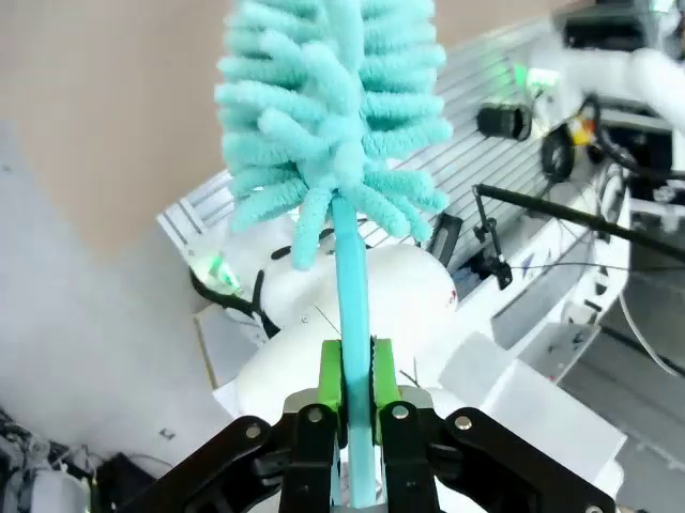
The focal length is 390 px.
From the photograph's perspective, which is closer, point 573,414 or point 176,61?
point 176,61

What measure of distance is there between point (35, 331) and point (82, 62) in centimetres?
123.5

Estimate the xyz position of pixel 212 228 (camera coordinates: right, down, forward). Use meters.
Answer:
(-0.221, -0.058, 0.627)

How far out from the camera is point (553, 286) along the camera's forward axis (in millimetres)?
913

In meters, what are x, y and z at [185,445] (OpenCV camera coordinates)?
(-0.721, 0.839, 1.533)

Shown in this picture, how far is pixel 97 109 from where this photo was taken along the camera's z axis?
0.38 m

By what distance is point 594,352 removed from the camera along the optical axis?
228.6cm

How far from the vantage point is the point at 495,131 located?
770 millimetres

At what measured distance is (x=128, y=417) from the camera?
1370mm

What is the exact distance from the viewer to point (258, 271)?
1.823ft

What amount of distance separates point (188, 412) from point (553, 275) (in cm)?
147.8

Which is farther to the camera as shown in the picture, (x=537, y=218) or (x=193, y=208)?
(x=537, y=218)

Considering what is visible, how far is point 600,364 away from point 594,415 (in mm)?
2305

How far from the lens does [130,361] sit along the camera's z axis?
1307 mm

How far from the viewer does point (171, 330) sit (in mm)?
1348

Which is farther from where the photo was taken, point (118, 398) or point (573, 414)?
point (118, 398)

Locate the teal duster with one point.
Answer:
(331, 118)

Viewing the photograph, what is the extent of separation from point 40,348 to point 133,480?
0.73 meters
